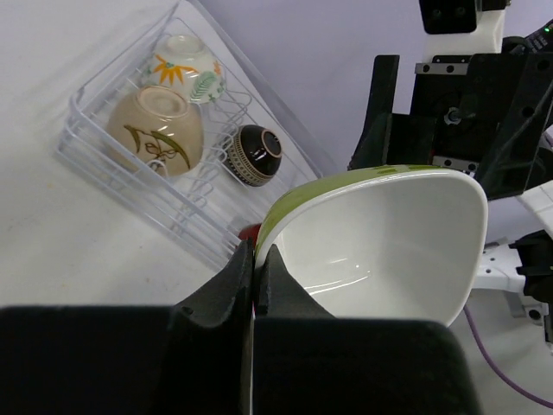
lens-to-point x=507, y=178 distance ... 24.8 cm
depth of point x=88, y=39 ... 46.4 cm
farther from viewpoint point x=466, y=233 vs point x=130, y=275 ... point x=130, y=275
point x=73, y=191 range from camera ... 38.0 cm
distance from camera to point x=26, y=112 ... 37.0 cm
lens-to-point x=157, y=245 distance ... 43.9 cm
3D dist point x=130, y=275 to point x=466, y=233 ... 36.4 cm
